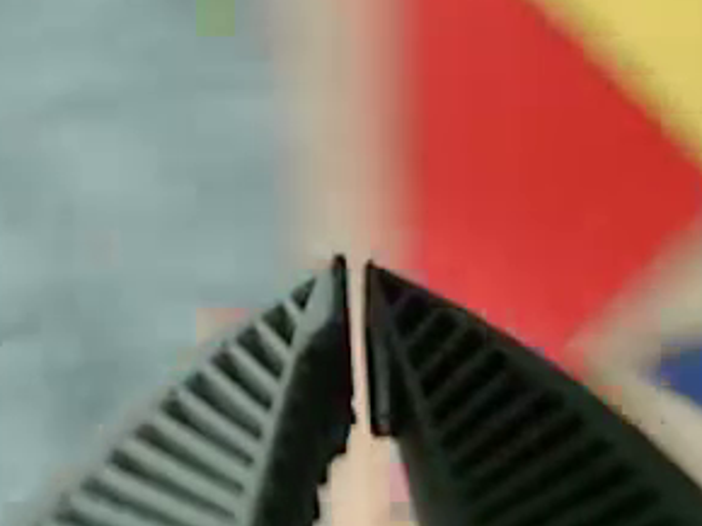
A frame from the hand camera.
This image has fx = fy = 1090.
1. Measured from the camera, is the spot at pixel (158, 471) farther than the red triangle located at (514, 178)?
nope
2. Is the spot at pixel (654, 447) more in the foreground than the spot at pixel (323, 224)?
yep
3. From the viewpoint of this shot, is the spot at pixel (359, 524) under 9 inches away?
yep
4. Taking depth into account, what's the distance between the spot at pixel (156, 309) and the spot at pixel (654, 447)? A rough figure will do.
roughly 4 inches
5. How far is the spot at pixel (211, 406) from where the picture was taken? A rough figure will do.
roughly 4 inches
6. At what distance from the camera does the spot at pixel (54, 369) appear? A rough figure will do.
roughly 7 inches
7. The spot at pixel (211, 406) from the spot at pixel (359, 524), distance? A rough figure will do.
roughly 3 inches
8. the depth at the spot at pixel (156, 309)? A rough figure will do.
roughly 7 inches
